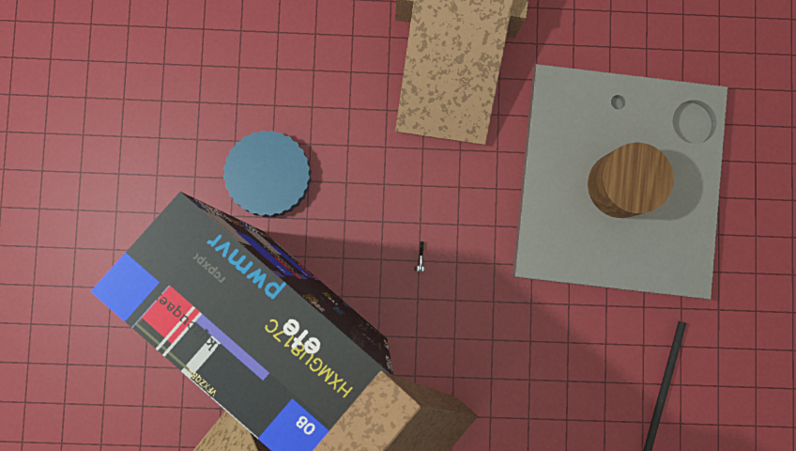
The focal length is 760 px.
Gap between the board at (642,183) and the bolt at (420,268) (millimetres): 53
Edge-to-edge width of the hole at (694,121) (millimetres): 27
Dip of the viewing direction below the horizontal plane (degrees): 85
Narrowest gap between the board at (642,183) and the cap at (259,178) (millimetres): 129
